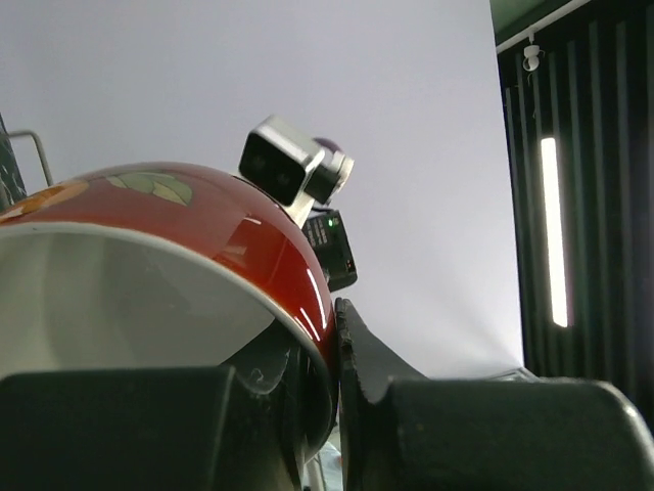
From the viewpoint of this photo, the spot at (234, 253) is 95 mm away.
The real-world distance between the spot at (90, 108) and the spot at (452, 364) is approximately 928 mm.
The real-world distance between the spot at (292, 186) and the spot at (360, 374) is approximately 191 mm.
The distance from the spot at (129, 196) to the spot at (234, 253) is 31 mm.
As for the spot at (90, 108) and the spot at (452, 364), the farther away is the spot at (452, 364).
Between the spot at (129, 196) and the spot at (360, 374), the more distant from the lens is the spot at (129, 196).
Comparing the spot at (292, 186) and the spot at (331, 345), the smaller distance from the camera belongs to the spot at (331, 345).
